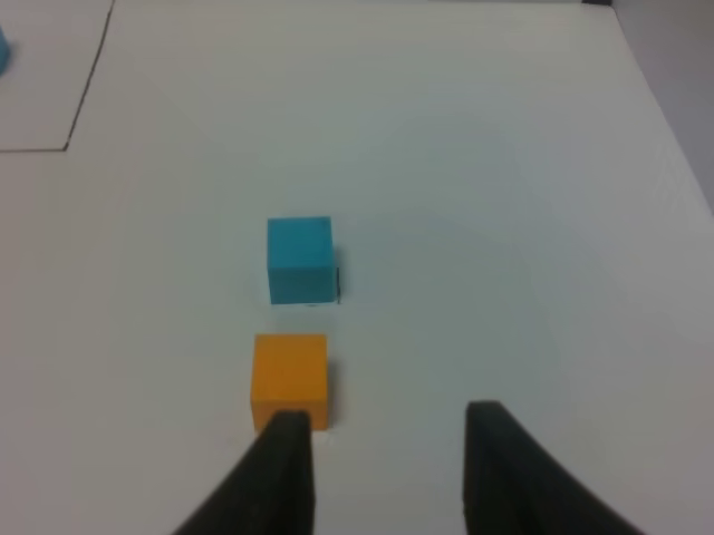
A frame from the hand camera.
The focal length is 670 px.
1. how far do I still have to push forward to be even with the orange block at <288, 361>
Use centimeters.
Around 21.6 cm to go.
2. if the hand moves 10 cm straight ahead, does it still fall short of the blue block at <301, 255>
yes
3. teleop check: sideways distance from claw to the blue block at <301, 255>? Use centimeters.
3.5 cm left.
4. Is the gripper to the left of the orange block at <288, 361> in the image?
no
